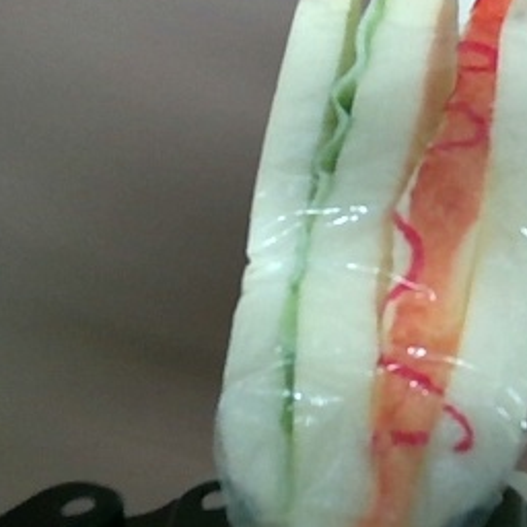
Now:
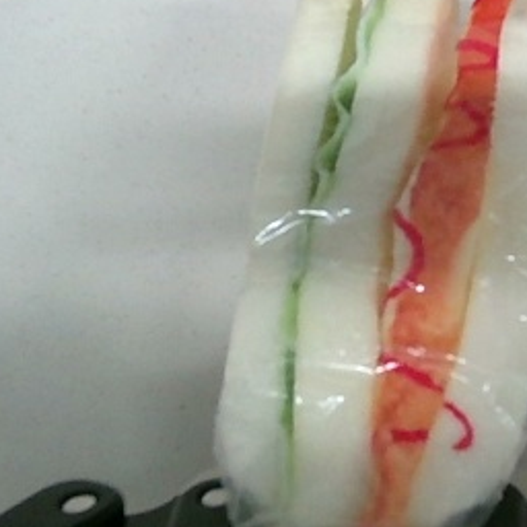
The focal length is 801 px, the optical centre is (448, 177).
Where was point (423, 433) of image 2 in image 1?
moved
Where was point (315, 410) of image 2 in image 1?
moved
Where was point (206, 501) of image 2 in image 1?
on the gripper
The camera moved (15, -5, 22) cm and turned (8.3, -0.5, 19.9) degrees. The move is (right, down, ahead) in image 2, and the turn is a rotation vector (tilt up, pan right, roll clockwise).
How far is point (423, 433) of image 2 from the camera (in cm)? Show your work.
Match in image 1: it moved, so can't triangulate
Depth ≈ 10.0 cm
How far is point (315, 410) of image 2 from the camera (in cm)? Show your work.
Match in image 1: it moved, so can't triangulate
Depth ≈ 9.9 cm
